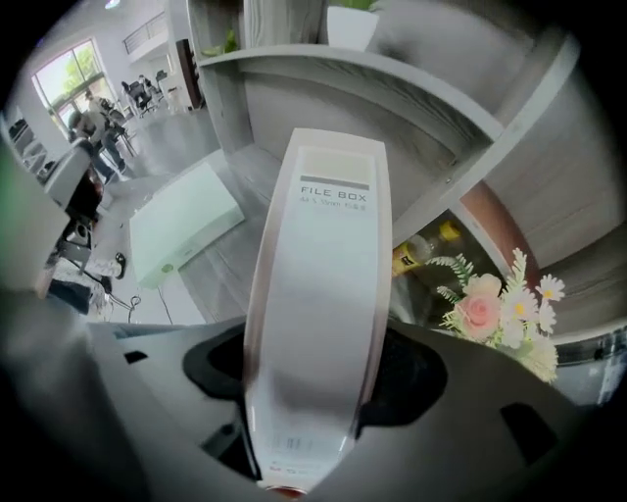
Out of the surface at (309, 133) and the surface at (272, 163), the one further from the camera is the surface at (272, 163).
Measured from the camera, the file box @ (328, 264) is 7 cm away.
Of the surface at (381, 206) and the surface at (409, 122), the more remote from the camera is the surface at (409, 122).
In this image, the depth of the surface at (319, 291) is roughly 7 cm.
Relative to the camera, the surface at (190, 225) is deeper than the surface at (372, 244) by 22 cm.
